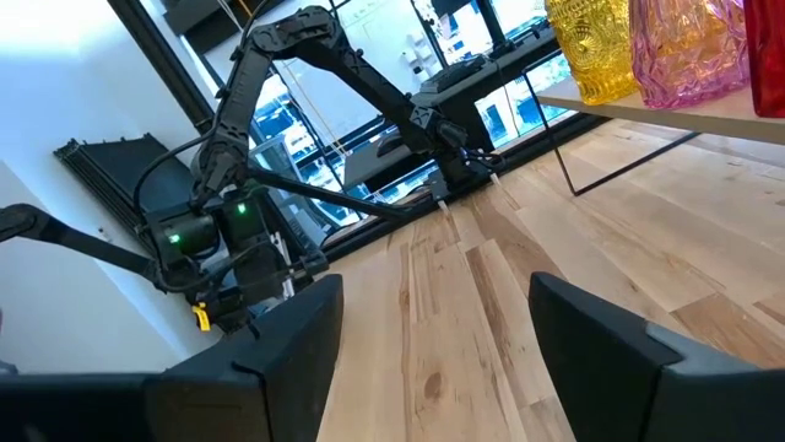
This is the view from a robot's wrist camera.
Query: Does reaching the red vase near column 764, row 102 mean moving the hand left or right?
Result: right
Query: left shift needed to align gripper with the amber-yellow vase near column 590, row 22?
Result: nope
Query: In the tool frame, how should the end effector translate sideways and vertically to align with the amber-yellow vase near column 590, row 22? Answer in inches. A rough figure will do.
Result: 5 to the right, then 4 up
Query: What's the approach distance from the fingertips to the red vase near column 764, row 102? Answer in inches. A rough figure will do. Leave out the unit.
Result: 4
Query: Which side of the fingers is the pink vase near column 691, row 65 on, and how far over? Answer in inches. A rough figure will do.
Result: 6 to the right
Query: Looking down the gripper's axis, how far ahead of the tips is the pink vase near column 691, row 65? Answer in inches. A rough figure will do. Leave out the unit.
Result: 6
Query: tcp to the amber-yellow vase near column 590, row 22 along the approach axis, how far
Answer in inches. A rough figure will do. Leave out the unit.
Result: 10
